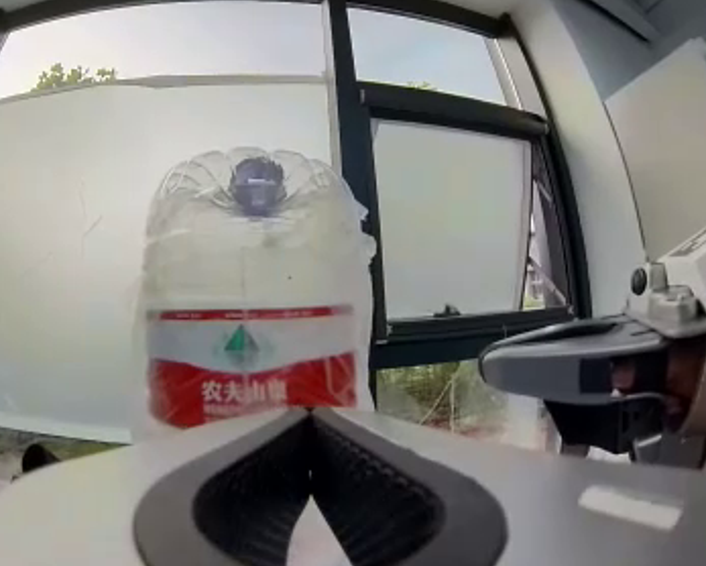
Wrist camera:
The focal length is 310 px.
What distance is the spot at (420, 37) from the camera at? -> I'd estimate 117.1 centimetres.
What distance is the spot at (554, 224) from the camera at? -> I'd estimate 117.4 centimetres.
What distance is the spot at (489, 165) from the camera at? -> I'd estimate 117.7 centimetres.
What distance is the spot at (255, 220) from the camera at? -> I'd estimate 23.5 centimetres.
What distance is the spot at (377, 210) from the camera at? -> I'd estimate 93.2 centimetres.
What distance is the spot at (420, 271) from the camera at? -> I'd estimate 105.1 centimetres.
